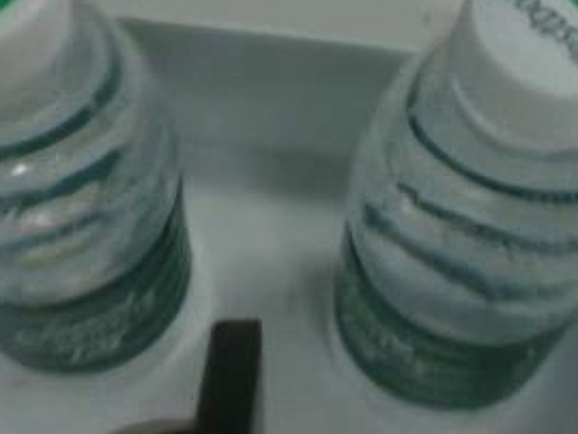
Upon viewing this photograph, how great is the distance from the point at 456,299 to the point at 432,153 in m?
0.043

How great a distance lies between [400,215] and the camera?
260 millimetres

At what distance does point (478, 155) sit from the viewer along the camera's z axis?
229 millimetres

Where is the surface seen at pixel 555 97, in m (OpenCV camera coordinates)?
(0.042, -0.019, 0.203)

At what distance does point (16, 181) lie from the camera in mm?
239

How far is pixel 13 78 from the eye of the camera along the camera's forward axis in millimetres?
215

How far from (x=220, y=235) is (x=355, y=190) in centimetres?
11.1

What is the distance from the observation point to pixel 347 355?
0.342 m

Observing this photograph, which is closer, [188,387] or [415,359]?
[415,359]

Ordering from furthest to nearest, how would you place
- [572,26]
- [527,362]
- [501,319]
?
1. [527,362]
2. [501,319]
3. [572,26]

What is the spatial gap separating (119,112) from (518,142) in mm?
76

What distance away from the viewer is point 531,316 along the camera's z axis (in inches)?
10.73

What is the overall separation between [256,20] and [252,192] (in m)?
0.060

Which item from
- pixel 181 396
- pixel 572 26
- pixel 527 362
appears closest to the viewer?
pixel 572 26

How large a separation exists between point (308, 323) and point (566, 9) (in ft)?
0.615

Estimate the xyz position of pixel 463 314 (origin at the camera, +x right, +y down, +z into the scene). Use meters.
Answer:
(0.037, 0.021, 0.274)

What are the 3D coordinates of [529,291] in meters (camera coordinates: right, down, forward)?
(0.049, 0.015, 0.264)

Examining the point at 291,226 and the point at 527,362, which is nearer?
the point at 527,362

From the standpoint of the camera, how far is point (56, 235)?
0.258 m

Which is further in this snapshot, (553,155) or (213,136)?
(213,136)

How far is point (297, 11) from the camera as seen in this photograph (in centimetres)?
41.5

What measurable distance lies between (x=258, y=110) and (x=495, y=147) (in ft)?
0.498

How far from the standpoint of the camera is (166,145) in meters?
0.272
